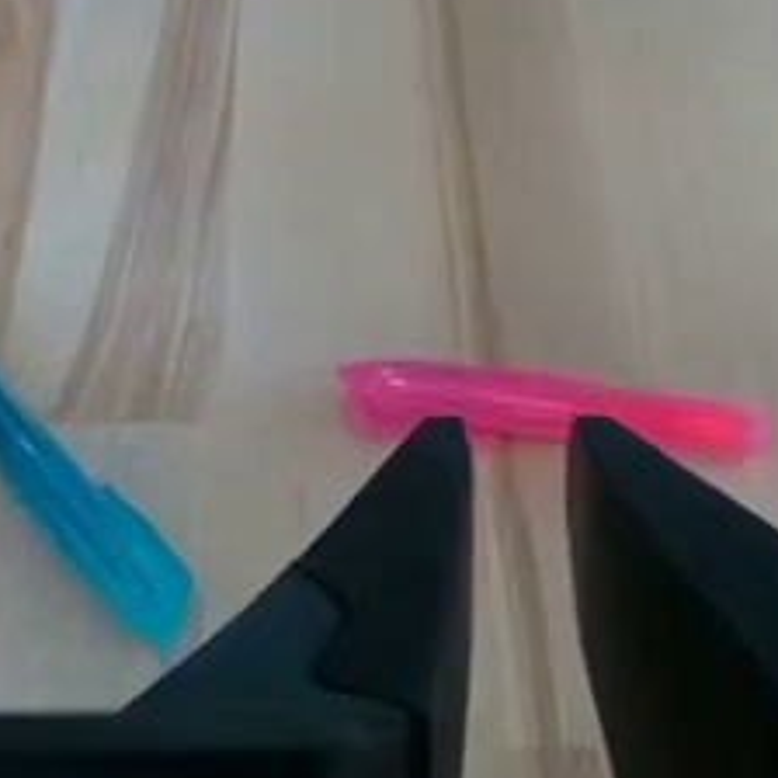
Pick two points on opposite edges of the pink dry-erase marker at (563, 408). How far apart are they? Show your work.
Actual span ~ 8.7 cm
Edge pixels: (344, 396), (767, 420)
Span in the image = sqrt((767 - 344)**2 + (420 - 396)**2) = 424 px
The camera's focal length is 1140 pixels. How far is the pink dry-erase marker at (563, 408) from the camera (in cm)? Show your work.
Depth = focal length * actual span / span in the image = 1140 * 8.7 / 424 = 23.4 cm
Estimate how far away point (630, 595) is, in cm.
8.5
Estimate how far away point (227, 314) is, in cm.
23.7
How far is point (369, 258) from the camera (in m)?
0.25
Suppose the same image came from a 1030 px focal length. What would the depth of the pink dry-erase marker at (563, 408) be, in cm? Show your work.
Depth = focal length * actual span / span in the image = 1030 * 8.7 / 424 = 21.1 cm
